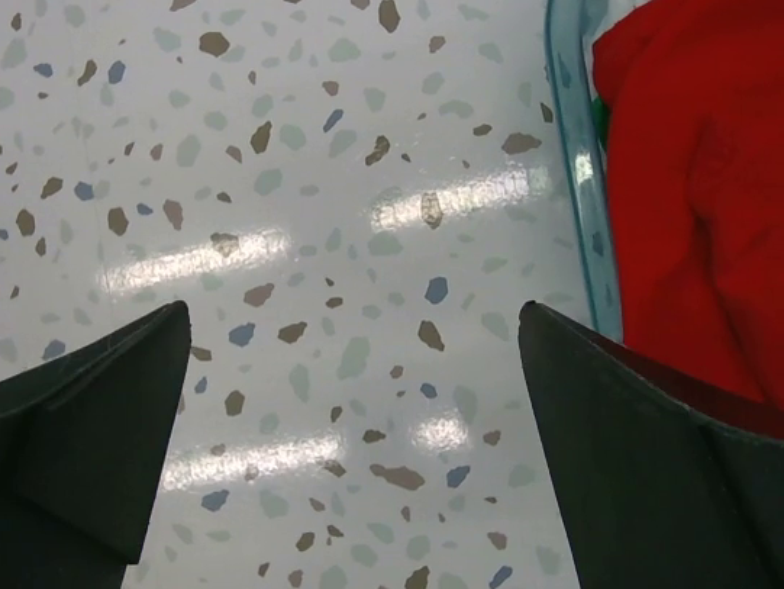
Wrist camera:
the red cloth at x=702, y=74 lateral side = right
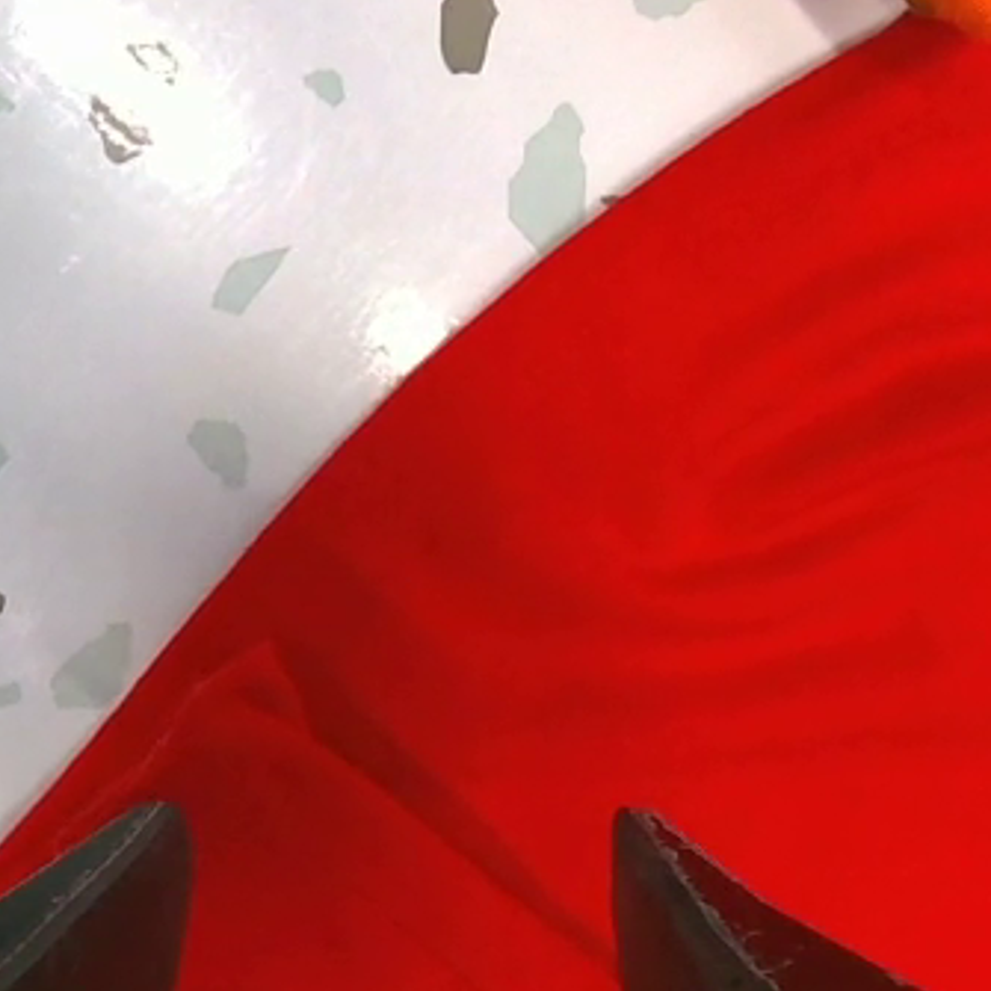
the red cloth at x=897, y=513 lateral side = right
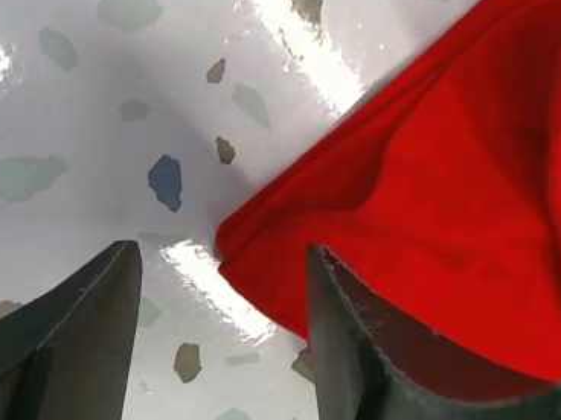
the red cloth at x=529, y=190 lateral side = right
